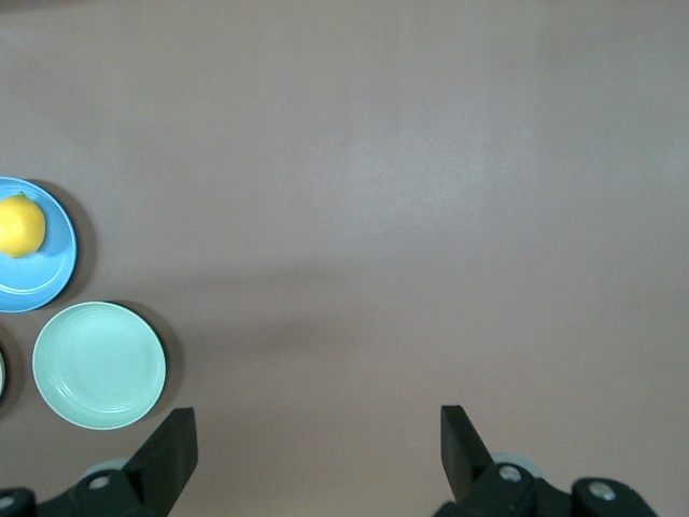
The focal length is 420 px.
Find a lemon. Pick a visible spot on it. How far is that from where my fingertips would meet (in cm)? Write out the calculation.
Where the fingertips would meet: pixel (319, 411), depth ≈ 16.4 cm
Lemon: pixel (19, 225), depth ≈ 56.7 cm
Ahead = object depth − fingertip depth = 56.7 − 16.4 = 40.3 cm
Right of the fingertips ≈ -43.9 cm
Down from the fingertips ≈ -10.7 cm
Straight-line distance = √(ahead² + right² + down²) = √(40.3² + (-43.9)² + (-10.7)²) = 60.5 cm
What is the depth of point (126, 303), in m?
0.63
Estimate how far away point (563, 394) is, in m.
0.65
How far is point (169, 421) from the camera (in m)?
0.14
